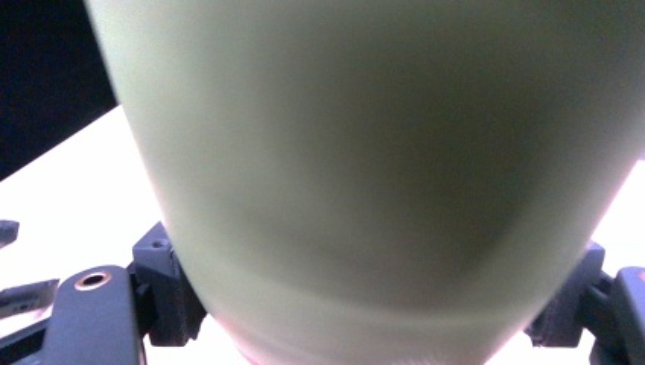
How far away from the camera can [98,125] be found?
443mm

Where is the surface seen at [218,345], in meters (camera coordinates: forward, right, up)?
(0.252, -0.079, -0.126)

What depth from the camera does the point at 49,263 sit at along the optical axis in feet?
1.02

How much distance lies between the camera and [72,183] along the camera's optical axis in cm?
37.7

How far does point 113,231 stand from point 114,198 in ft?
0.15

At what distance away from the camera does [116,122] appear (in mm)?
445

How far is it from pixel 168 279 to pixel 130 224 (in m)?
0.31

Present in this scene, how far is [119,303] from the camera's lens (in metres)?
0.06

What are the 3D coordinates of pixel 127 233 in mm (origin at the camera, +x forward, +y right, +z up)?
(329, -195, -51)

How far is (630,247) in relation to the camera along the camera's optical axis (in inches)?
11.35

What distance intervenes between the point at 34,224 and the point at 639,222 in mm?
594

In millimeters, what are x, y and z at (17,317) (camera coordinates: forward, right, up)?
(254, -235, -104)

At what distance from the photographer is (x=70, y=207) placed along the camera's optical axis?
353 mm

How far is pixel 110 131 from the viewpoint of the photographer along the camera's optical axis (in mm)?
435

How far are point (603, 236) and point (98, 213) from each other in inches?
19.42

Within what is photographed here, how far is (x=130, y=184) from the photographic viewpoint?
0.37 meters
